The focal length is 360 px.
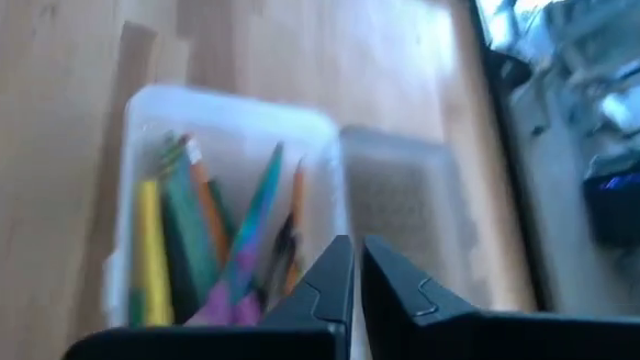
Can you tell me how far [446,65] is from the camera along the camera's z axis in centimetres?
44.0

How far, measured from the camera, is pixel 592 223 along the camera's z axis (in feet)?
7.61

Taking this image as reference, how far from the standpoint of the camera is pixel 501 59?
0.47 meters

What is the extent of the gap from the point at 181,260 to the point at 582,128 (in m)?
3.13

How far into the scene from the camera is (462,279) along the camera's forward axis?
308 mm

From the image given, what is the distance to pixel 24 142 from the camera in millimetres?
189

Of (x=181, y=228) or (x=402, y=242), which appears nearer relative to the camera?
(x=181, y=228)

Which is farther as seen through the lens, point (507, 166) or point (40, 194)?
point (507, 166)

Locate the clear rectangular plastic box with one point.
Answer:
(136, 187)

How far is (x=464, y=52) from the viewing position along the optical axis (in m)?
0.48

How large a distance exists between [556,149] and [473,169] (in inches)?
96.44

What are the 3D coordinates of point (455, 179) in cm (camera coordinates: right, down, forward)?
(12.5, 0.0, 33.0)

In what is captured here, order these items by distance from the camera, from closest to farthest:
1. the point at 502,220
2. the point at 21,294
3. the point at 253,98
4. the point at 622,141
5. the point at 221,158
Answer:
the point at 21,294
the point at 221,158
the point at 253,98
the point at 502,220
the point at 622,141

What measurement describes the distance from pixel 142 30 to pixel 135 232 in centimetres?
14.2

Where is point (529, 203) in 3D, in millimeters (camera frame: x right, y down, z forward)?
(242, 27, 409)

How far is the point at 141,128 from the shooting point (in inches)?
8.67

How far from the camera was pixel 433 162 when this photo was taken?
34.8 centimetres

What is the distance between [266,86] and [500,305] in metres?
0.30
